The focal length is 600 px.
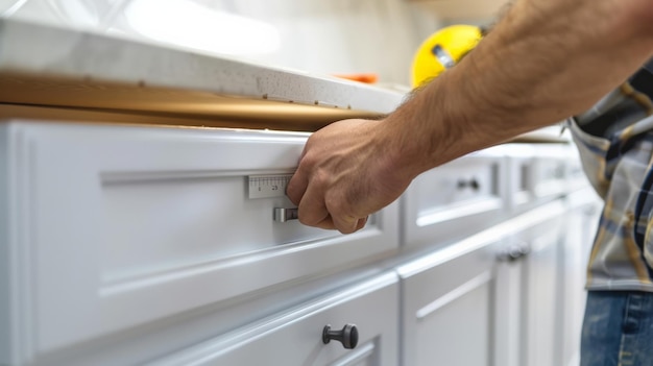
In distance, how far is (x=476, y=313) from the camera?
0.89 m

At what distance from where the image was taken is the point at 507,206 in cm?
102

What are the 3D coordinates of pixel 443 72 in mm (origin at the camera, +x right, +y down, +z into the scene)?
(90, -85, 457)

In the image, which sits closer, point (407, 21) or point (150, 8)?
point (150, 8)

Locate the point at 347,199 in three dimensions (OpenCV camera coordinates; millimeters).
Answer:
(18, 14, 498)

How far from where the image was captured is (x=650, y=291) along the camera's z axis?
2.35 ft

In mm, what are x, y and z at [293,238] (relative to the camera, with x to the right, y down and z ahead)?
(-29, 49, 526)

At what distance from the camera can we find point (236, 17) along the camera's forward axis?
1064 millimetres

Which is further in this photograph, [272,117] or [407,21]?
[407,21]

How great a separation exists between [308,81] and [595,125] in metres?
0.43

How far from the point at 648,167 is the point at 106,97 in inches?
24.0

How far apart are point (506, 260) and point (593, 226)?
2.71ft

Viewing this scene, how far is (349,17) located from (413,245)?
0.85m

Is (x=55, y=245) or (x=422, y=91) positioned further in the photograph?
(x=422, y=91)

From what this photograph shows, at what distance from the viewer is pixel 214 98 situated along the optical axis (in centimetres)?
43

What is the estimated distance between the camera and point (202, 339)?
44 centimetres

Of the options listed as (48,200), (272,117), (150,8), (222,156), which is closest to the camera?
(48,200)

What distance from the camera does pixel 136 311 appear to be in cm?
37

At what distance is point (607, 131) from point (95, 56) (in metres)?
0.64

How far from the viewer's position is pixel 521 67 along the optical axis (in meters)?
0.38

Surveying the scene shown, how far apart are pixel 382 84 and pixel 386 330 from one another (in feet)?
1.17

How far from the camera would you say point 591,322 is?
759 mm

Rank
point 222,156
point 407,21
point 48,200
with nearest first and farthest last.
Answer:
point 48,200
point 222,156
point 407,21
